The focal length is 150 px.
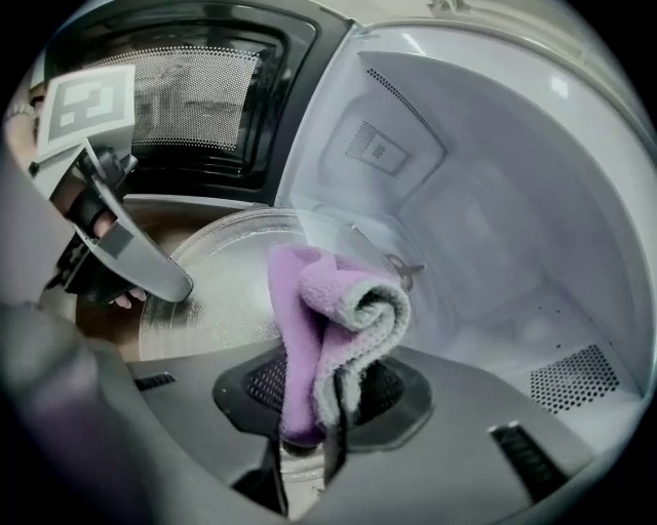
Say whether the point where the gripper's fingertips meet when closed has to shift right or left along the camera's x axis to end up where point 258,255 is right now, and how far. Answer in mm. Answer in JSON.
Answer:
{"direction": "left", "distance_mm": 62}

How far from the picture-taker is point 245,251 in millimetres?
141

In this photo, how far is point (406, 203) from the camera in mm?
316

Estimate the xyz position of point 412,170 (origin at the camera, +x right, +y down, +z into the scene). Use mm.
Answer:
(163, -177, 259)

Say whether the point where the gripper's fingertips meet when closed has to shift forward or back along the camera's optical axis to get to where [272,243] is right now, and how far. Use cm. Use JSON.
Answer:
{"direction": "forward", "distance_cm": 4.5}

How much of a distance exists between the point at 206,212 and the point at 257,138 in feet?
0.389

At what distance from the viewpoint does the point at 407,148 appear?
21.7 cm

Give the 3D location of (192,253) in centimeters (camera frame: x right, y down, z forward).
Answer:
(-12.9, -0.6, 11.9)

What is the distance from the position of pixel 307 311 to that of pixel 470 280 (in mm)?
311

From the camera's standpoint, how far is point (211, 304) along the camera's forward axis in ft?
0.382

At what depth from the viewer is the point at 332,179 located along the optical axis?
0.214 m

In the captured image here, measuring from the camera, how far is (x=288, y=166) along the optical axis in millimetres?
170

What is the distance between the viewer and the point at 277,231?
0.157 metres

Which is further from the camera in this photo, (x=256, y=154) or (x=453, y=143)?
(x=453, y=143)

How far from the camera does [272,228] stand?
0.156m

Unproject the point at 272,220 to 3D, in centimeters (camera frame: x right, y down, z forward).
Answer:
(-6.0, -4.2, 15.8)

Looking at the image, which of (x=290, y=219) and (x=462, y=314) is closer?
(x=290, y=219)

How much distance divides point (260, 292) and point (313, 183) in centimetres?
15.1

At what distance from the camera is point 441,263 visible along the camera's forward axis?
27.7 cm

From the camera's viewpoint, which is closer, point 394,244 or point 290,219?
point 290,219

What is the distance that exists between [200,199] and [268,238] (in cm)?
12.8

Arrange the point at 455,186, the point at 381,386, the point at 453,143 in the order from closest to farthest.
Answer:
the point at 381,386, the point at 453,143, the point at 455,186

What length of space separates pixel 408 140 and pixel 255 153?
232mm

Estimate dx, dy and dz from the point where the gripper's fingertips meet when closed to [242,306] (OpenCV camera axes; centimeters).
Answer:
(-7.1, -1.2, 2.1)

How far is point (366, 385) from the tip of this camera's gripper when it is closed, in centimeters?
4.7

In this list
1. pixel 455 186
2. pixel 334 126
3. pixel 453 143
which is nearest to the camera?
pixel 334 126

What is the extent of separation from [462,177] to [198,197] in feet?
1.405
